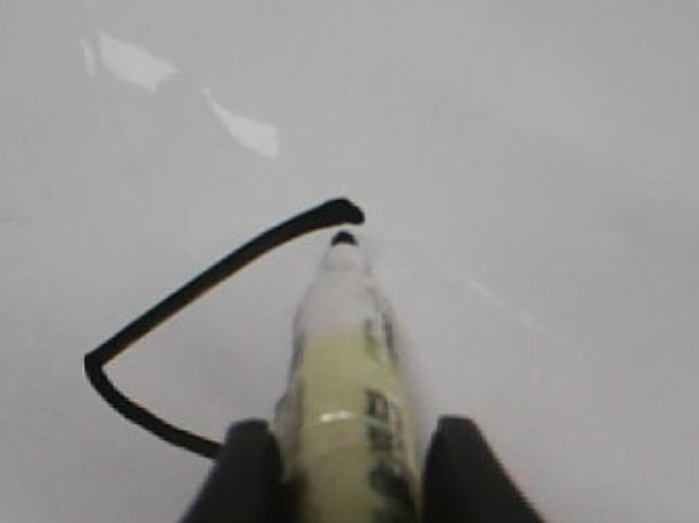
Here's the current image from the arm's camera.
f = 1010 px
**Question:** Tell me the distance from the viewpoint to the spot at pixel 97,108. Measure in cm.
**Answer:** 20.0 cm

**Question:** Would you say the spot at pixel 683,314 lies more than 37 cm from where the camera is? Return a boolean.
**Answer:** false

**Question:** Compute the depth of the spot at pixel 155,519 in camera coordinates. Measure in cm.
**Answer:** 19.7 cm

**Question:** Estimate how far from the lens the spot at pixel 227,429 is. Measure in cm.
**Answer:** 18.2 cm

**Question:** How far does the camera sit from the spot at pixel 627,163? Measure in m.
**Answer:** 0.158 m

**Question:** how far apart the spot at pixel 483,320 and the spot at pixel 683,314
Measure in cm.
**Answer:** 3.2 cm

